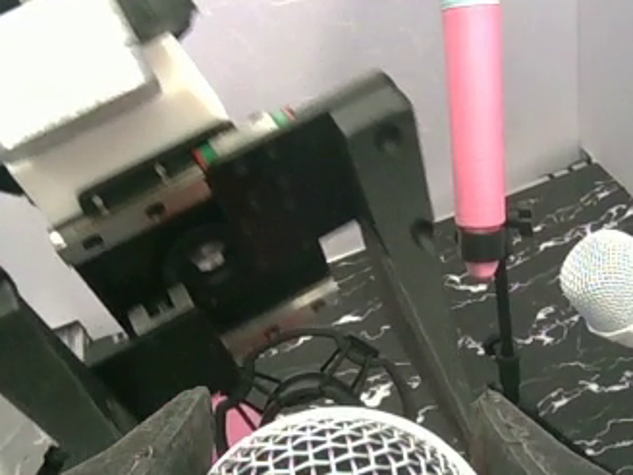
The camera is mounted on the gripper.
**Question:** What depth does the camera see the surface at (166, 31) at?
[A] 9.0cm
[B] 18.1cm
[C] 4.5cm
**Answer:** B

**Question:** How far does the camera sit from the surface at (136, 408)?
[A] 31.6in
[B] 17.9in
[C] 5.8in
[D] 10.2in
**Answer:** D

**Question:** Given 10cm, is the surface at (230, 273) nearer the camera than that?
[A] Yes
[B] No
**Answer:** B

